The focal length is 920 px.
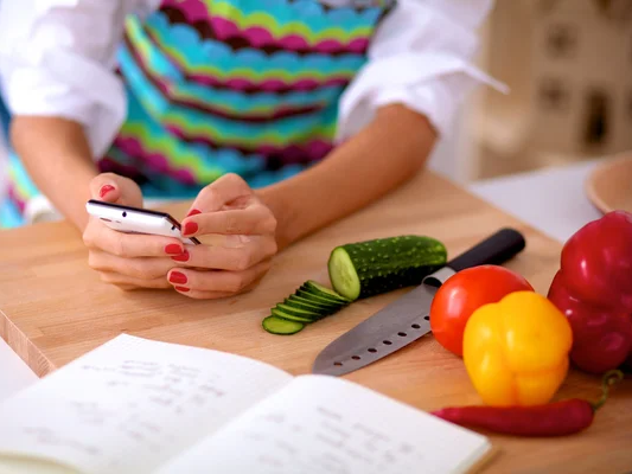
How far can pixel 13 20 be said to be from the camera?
1.38m

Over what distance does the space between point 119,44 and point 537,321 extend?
0.96 metres

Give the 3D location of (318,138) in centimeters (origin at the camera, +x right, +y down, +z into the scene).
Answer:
(0, -17, 163)

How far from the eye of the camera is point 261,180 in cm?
158

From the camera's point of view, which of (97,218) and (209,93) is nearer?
(97,218)

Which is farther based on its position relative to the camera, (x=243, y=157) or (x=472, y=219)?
(x=243, y=157)

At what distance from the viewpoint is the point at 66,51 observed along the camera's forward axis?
4.42 feet

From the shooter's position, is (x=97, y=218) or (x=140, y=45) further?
(x=140, y=45)

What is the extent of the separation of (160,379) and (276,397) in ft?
0.36

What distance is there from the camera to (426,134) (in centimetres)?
144

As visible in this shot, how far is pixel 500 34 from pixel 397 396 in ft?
7.46

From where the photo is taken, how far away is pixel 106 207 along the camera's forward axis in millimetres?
977

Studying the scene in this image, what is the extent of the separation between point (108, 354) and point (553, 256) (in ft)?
1.91

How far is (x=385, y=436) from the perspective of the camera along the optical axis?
2.48 feet

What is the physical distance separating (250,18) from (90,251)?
0.51 meters

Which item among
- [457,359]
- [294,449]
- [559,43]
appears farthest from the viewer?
[559,43]

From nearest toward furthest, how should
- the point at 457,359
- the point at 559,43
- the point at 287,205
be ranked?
the point at 457,359 < the point at 287,205 < the point at 559,43

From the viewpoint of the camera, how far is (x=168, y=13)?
1.43 meters

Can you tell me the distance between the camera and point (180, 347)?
910 millimetres

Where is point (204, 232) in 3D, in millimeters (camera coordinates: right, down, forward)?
(-120, -4, 997)

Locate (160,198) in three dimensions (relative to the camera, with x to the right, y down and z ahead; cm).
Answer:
(-26, -7, 157)

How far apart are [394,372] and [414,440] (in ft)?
0.50

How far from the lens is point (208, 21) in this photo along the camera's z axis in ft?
4.61
